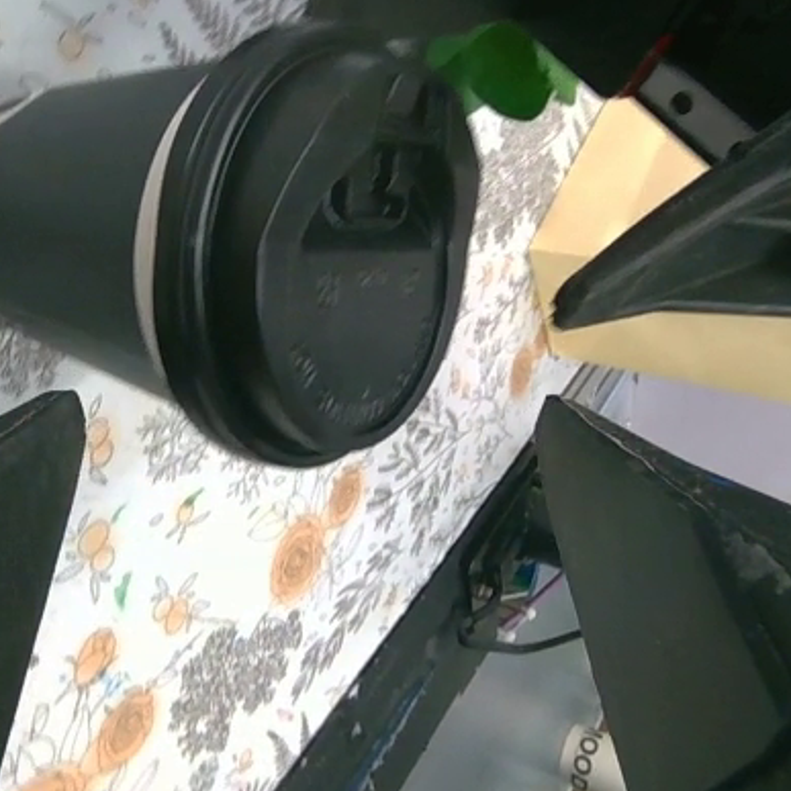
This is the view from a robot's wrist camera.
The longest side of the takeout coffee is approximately 107 millimetres.
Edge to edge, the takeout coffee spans 74 millimetres.
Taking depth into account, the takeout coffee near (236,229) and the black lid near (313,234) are 16 millimetres apart.
